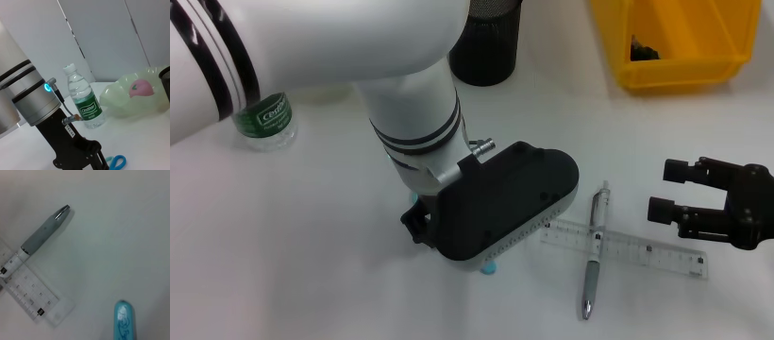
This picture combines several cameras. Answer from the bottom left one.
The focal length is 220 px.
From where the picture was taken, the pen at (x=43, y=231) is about 0.19 m away.
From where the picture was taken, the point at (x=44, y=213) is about 0.20 m away.
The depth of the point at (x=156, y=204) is 0.19 m.
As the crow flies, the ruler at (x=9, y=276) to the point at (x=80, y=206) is 0.09 m.
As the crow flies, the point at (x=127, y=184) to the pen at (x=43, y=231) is 0.09 m.
